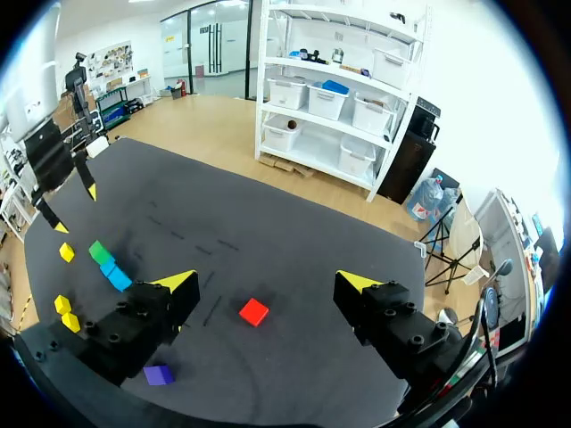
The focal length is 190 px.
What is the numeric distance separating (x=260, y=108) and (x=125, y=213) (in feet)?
4.400

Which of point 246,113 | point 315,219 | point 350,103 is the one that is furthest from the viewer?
point 246,113

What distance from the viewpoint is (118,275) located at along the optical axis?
0.228 metres

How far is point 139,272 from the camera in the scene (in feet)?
0.884

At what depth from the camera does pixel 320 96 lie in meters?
1.134

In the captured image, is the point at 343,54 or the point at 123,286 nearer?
the point at 123,286

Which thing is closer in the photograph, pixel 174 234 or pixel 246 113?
pixel 174 234

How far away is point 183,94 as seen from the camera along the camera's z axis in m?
3.095

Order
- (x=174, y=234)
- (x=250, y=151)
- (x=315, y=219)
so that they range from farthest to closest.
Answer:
(x=250, y=151) > (x=315, y=219) > (x=174, y=234)

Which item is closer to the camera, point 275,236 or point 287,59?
point 275,236

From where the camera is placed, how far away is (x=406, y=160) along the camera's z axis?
1226 millimetres

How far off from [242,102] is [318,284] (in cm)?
330.3

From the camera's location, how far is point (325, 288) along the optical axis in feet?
0.946

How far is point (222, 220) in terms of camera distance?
36.8 cm

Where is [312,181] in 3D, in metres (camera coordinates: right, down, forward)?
(0.341, -0.230, 1.607)

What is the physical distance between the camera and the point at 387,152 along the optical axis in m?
1.256

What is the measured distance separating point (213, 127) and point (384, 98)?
1976 mm

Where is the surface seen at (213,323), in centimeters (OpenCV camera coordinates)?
(-9.0, 17.4, 23.6)

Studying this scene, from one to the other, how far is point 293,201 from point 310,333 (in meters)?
0.275

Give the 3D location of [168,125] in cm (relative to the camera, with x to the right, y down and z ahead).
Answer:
(-151.8, -119.5, 223.1)

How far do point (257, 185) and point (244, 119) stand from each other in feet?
7.486

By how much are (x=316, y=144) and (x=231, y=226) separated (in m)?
1.624

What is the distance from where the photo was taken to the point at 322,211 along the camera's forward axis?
0.404 metres
